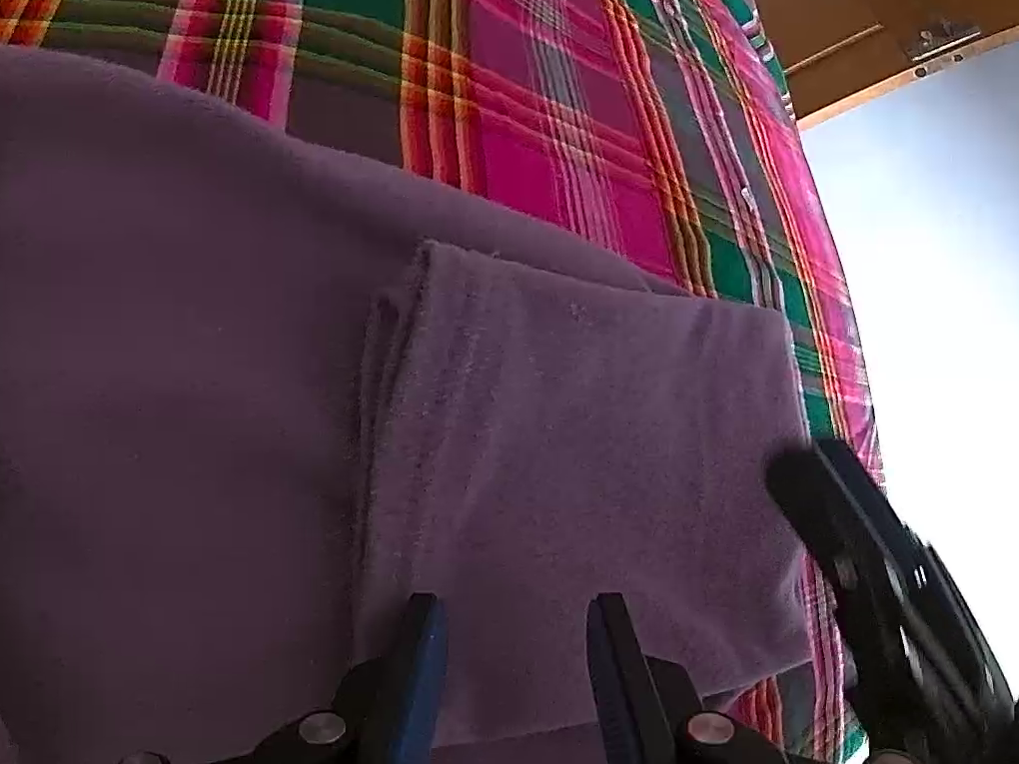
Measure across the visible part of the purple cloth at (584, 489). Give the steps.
True size ≈ 11.3 cm
Edge pixels: (577, 724), (592, 282)
Apparent size = √((592 − 577)² + (724 − 282)²) = 442 px
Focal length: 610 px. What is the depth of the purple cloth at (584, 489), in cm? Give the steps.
Distance = focal length × true size ÷ apparent size = 610 × 11.3 ÷ 442 = 15.6 cm
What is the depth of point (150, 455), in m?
0.10
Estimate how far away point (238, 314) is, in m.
0.11
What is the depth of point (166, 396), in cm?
10.1
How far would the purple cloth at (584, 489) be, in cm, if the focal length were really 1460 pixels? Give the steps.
Distance = focal length × true size ÷ apparent size = 1460 × 11.3 ÷ 442 = 37.3 cm
